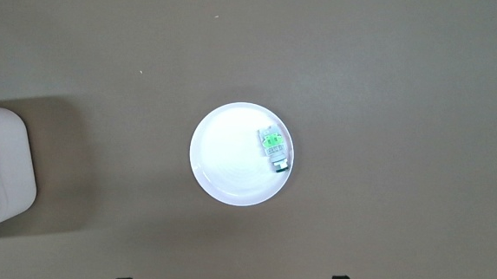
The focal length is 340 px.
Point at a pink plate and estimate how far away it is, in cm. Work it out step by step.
Position in the image: (228, 164)
Edges: (189, 154), (293, 154)
Span in pixels = 293 − 189 = 104 px
True span ≈ 18.5 cm
Depth = focal length × true span ÷ span in pixels = 340 × 18.5 ÷ 104 = 60.5 cm
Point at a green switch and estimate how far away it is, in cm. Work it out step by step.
Position in the image: (275, 147)
Edges: (267, 127), (284, 170)
Span in pixels = √((284 − 267)² + (170 − 127)²) = 46 px
True span ≈ 8.1 cm
Depth = focal length × true span ÷ span in pixels = 340 × 8.1 ÷ 46 = 59.9 cm
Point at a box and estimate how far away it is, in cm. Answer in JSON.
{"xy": [1, 169], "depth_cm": 52.5}
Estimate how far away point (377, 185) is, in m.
0.610
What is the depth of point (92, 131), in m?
0.617
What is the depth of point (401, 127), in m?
0.597
